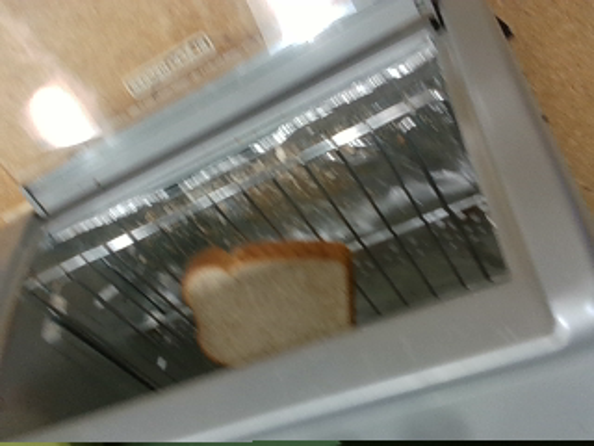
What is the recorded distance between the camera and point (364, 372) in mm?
200

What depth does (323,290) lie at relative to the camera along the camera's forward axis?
12.29 inches

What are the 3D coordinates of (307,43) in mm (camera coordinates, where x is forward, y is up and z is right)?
(301, 93, 1)

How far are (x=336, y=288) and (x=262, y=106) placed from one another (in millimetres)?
110

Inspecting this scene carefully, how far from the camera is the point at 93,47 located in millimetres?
383

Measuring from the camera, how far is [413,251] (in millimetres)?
374

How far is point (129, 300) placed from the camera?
0.421 meters

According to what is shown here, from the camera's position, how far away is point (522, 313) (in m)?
0.180

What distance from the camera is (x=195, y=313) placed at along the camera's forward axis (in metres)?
0.329

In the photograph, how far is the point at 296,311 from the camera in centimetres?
32.4

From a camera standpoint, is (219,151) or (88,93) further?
(88,93)

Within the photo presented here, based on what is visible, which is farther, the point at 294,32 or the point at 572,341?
the point at 294,32

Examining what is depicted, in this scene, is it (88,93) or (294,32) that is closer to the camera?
(294,32)

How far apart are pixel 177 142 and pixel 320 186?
9.3 cm

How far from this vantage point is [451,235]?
362 millimetres

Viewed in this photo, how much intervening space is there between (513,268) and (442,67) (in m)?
0.107

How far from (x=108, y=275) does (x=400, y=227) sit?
0.213m

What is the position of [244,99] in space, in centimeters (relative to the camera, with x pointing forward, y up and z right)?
(32.1, 6.8, -3.5)

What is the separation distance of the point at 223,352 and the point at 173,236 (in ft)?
0.308

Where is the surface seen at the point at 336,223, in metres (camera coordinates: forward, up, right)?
(0.383, -0.002, 0.021)

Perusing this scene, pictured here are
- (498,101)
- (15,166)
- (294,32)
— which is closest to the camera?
(498,101)

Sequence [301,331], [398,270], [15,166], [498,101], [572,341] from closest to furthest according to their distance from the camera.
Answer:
[572,341]
[498,101]
[301,331]
[398,270]
[15,166]

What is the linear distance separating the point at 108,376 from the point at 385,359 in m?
0.251
